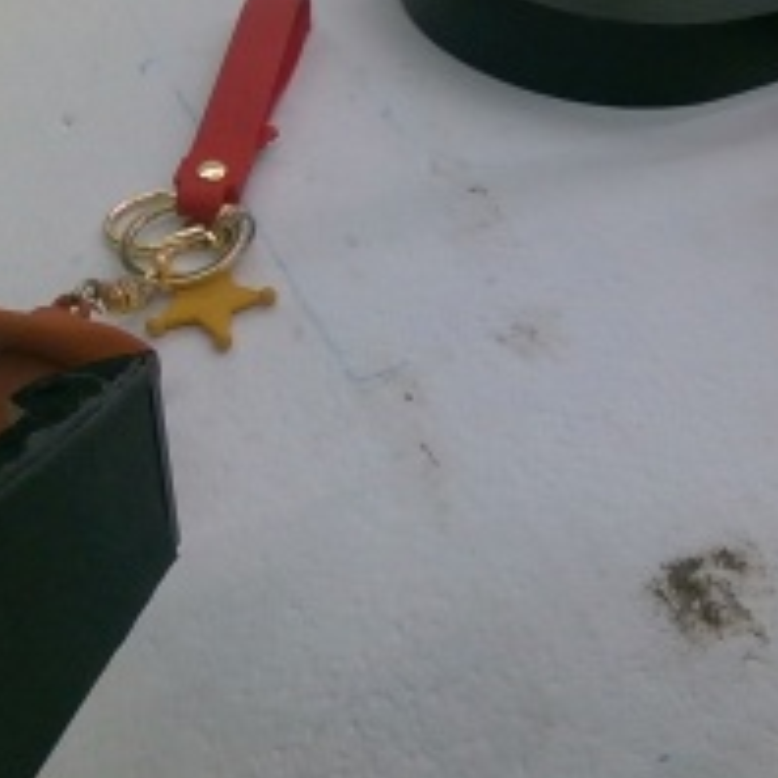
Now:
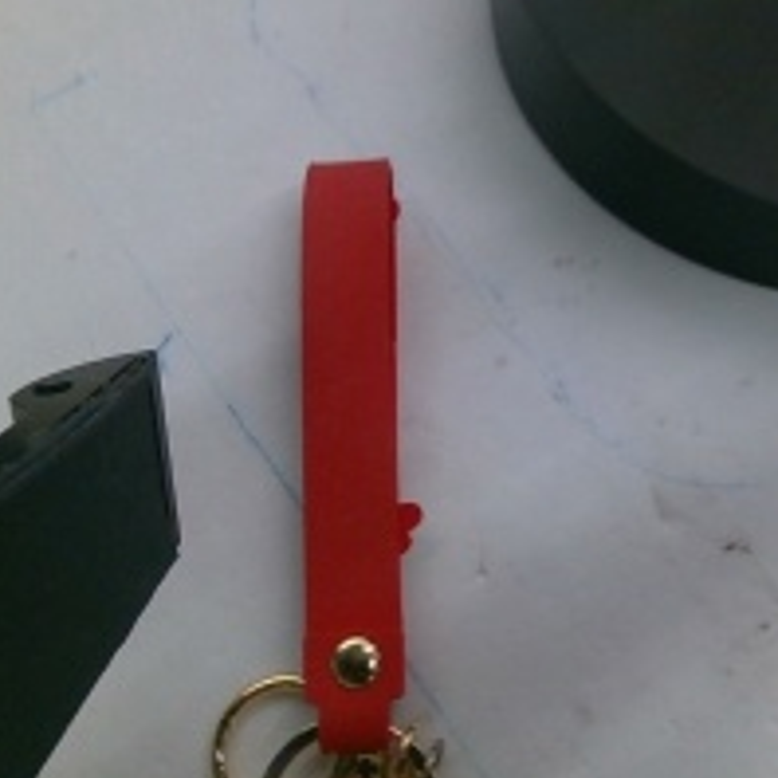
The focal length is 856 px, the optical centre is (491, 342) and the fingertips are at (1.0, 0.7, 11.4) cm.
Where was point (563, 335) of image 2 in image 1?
[396, 93]
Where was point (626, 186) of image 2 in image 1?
[459, 32]
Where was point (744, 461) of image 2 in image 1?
[496, 158]
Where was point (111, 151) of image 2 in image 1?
out of view
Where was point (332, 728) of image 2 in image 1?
[187, 197]
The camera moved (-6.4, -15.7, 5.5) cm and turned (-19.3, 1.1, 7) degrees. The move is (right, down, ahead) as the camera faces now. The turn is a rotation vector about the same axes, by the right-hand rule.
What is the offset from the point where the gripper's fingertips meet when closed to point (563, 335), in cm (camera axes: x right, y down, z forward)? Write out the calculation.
Match in image 1: (396, 93)
Lens distortion: small
Corrected for the turn = (396, 93) rotated by (19.3, -1.1, -7) degrees = (306, -251)
Parallax in y = -251 - 335 = -586 px
Pixels from centre = -251 - 342 = -593 px
Depth = (focal length * move down - pixels from centre * move ahead) / parallax = (856 * (-15.7) - (-593) * 5.5) / (-586) = (-13439.2 - (-3261.5)) / (-586) = -10177.7 / (-586) = 17.4 cm
Right of the camera = (x - centre x) * depth / focal length = (563 - 491) * 17.4 / 856 = 1.5 cm
Down from the camera = (y - centre y) * depth / focal length = (335 - 342) * 17.4 / 856 = -0.1 cm
Offset = (right, down, depth) - fingertips = (1.5, -0.1, 17.4) - (1.0, 0.7, 11.4) = (0.5, -0.8, 6.0) cm
Is that point where the fingertips would close? no
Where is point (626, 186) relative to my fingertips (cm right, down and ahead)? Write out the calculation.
Match in image 1: (459, 32)
Lens distortion: small
Corrected for the turn = (459, 32) rotated by (19.3, -1.1, -7) degrees = (368, -347)
Parallax in y = -347 - 186 = -533 px
Pixels from centre = -347 - 342 = -689 px
Depth = (focal length * move down - pixels from centre * move ahead) / parallax = (856 * (-15.7) - (-689) * 5.5) / (-533) = (-13439.2 - (-3789.5)) / (-533) = -9649.7 / (-533) = 18.1 cm
Right of the camera = (x - centre x) * depth / focal length = (626 - 491) * 18.1 / 856 = 2.9 cm
Down from the camera = (y - centre y) * depth / focal length = (186 - 342) * 18.1 / 856 = -3.3 cm
Offset = (right, down, depth) - fingertips = (2.9, -3.3, 18.1) - (1.0, 0.7, 11.4) = (1.9, -4.0, 6.7) cm
Is that point where the fingertips would close? no
